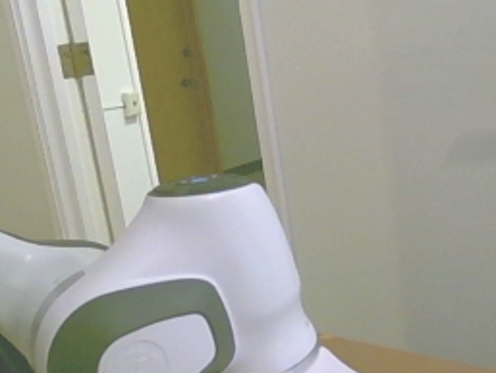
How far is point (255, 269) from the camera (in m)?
0.475
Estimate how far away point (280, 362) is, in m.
0.493
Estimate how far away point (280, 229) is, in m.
0.496
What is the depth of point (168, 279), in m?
0.449
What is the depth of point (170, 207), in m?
0.462
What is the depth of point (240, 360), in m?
0.485
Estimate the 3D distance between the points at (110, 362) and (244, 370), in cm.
9.5
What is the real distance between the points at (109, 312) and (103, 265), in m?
0.040
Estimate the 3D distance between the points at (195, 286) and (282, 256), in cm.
6.6
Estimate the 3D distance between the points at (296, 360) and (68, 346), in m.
0.151
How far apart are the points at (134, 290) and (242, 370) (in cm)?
9.5
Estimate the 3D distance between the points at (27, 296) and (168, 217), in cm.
12.3
